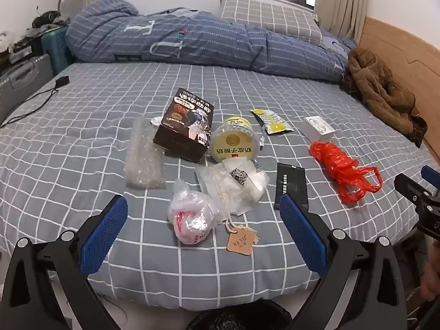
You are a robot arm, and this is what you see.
**Verify: width of the dark box at (186, 125) > 0.2 metres?
Options: Yes | No**
No

**Camera-to-yellow tub at (235, 141) range?
Options: 0.180 metres | 0.316 metres**
0.316 metres

**Please determine how far apart the red plastic bag at (342, 171) and the grey checked bed at (82, 159) are.
Options: 0.506 metres | 0.288 metres**
0.506 metres

